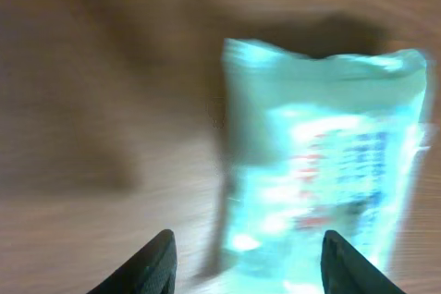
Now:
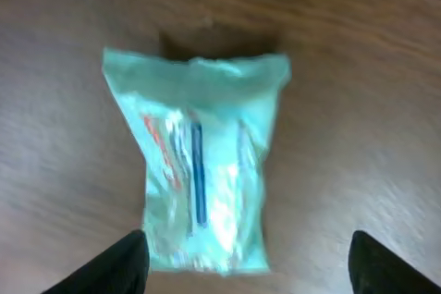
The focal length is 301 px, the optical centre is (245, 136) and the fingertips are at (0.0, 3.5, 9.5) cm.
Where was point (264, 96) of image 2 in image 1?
[416, 97]
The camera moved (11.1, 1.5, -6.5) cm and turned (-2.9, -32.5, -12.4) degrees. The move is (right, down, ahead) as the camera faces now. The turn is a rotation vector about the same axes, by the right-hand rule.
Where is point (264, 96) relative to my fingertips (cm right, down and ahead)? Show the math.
In image 1: (416, 97)
Lens distortion: small
Without the rotation = (416, 97) rotated by (2.9, 32.5, 12.4) degrees = (830, 141)
Parallax in x = 830 - 264 = 566 px
Pixels from centre = 830 - 245 = 585 px
Depth = (focal length × move right - pixels from centre × move ahead) / parallax = (301 × 11.1 - 585 × (-6.5)) / 566 = (3341.1 - (-3802.5)) / 566 = 7143.6 / 566 = 12.6 cm
Right of the camera = (x - centre x) × depth / focal length = (264 - 245) × 12.6 / 301 = 0.8 cm
Down from the camera = (y - centre y) × depth / focal length = (96 - 136) × 12.6 / 301 = -1.7 cm
Offset = (right, down, depth) - fingertips = (0.8, -1.7, 12.6) - (0.0, 3.5, 9.5) = (0.8, -5.2, 3.1) cm
Would the fingertips close on that exact spot? no
